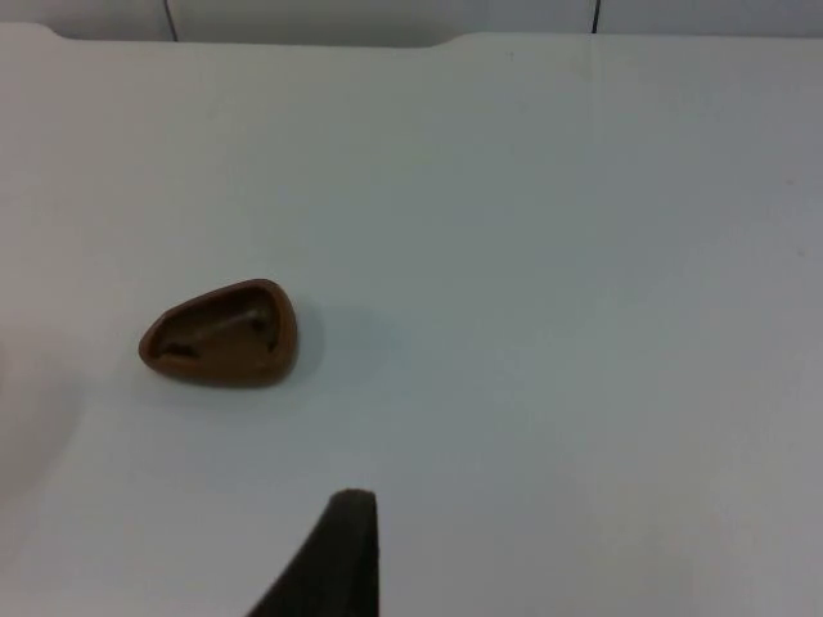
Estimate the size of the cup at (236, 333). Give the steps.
Actual span ≈ 9.4 cm
Edges: (145, 333), (297, 333)
Apparent span = 297 - 145 = 152 px
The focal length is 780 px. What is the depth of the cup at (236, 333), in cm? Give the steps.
Distance from the camera = focal length * actual span / apparent span = 780 * 9.4 / 152 = 48.2 cm
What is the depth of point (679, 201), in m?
0.58
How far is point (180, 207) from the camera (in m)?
0.59
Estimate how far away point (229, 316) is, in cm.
50.2
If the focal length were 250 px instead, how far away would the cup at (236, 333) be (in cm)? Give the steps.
Distance from the camera = focal length * actual span / apparent span = 250 * 9.4 / 152 = 15.5 cm
